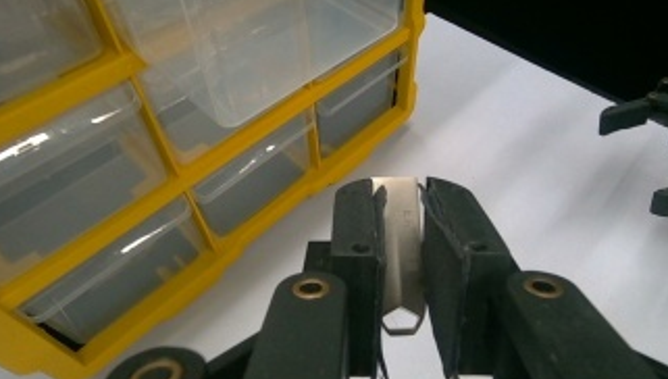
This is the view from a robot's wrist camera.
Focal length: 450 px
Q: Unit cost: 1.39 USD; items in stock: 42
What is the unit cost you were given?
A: The unit cost is 1.39 USD.
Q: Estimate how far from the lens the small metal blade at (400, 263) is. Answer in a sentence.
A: Seen from the camera, the small metal blade at (400, 263) lies at a depth of 3.6 in.
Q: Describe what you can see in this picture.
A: Black gripper fingers hold a small flat metallic object above a white surface, next to a yellow-framed organizer with clear drawers.
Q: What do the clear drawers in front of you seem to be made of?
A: They seem to be made of transparent plastic.
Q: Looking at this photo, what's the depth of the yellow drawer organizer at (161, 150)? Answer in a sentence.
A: Measured from the camera, the yellow drawer organizer at (161, 150) is 11.2 in away.
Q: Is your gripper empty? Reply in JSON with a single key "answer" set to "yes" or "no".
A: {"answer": "no"}
